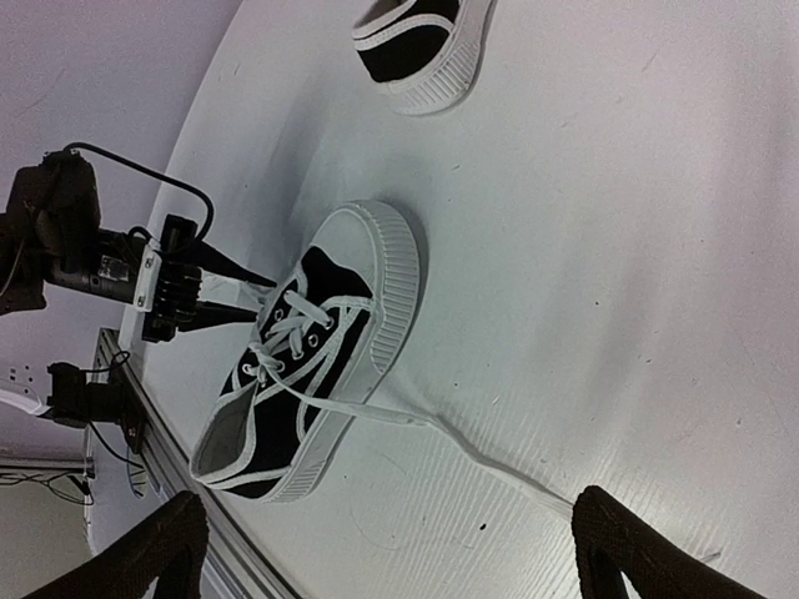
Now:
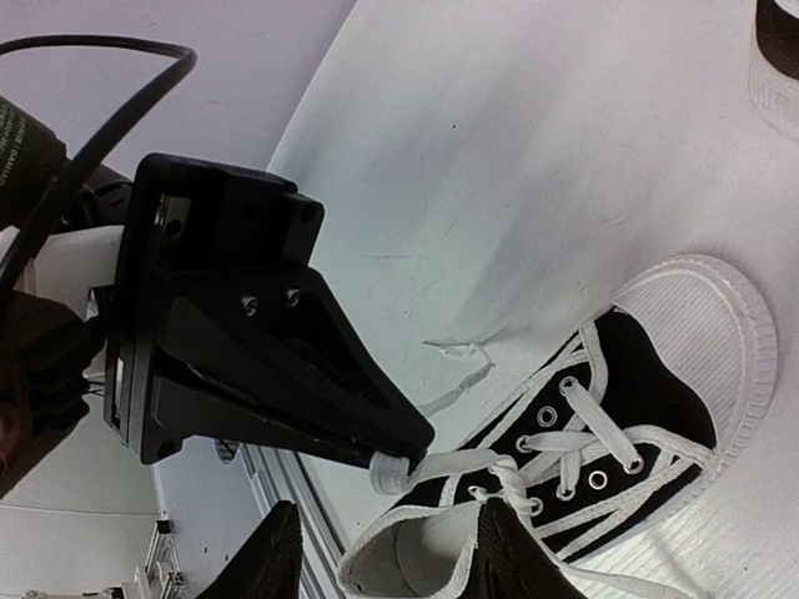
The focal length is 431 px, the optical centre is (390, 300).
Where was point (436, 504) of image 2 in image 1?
[231, 389]
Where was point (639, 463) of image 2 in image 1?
[331, 321]
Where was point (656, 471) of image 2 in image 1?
[340, 321]
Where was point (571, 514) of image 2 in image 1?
[303, 366]
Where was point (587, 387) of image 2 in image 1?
[296, 291]
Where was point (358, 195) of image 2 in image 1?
hidden
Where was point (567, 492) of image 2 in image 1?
[298, 354]
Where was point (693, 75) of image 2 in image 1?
[367, 103]
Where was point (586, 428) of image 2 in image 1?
[299, 313]
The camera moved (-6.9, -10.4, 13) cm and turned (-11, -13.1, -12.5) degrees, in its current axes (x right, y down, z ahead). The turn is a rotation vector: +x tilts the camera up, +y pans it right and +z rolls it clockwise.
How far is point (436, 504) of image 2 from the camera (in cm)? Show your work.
In image 1: (231, 389)
Lens distortion: too large to triangulate
Depth ≈ 17.8 cm
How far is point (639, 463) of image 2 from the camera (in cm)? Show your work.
In image 1: (331, 321)
Lens distortion: too large to triangulate
Depth ≈ 14.0 cm
